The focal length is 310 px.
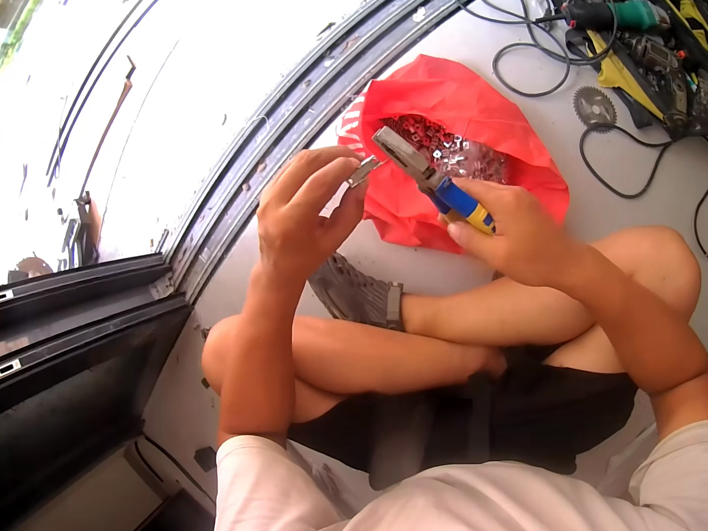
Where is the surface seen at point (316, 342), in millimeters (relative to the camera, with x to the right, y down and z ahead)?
(-54, 106, 422)

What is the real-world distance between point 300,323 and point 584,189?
54.3cm

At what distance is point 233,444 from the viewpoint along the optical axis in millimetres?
293

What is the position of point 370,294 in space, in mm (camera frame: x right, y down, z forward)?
(26, 47, 496)

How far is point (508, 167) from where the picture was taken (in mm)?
465

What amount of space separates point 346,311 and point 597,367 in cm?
38.6

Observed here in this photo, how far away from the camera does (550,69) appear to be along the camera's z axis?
423 mm

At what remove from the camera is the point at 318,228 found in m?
0.26

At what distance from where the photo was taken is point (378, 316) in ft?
1.60

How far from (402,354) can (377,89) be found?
401mm

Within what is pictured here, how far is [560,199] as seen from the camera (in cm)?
40.3

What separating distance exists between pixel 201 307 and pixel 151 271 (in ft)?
0.56

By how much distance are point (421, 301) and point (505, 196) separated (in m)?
0.26

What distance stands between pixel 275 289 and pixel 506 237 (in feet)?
0.70

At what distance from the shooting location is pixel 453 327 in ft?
1.40

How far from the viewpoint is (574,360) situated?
317 mm

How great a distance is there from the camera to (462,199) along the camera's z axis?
24.9 centimetres

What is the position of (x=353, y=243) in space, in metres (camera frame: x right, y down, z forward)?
(-0.001, -0.042, 0.582)
